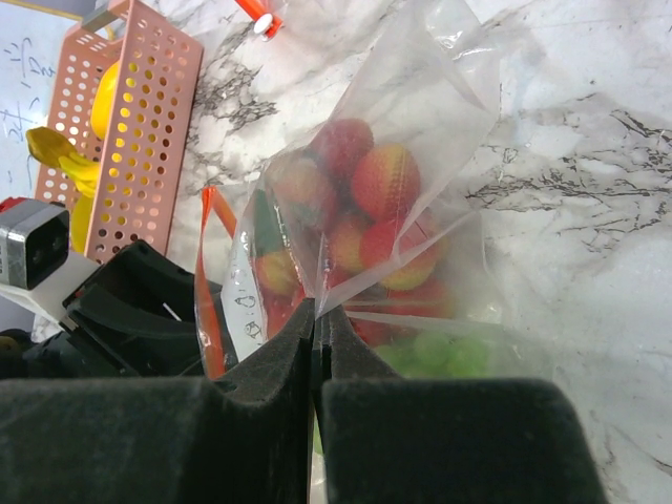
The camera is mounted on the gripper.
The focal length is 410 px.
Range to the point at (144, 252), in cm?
29.6 centimeters
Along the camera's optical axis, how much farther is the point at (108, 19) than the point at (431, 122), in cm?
18.6 centimeters
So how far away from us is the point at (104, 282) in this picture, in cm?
27.1 centimeters
